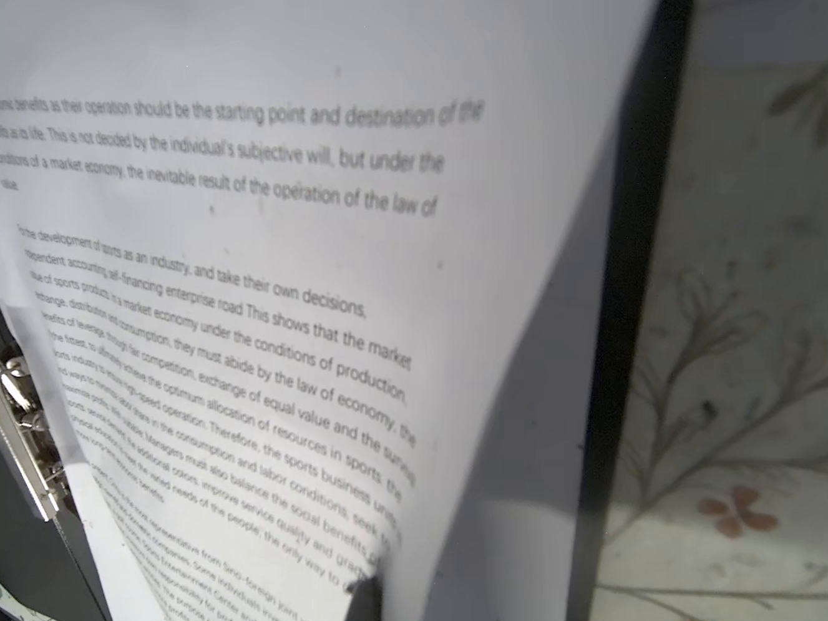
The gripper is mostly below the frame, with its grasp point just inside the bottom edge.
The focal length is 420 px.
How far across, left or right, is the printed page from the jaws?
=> 0.022 metres to the left
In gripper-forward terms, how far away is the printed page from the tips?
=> 0.029 metres
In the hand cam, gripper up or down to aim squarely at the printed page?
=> up
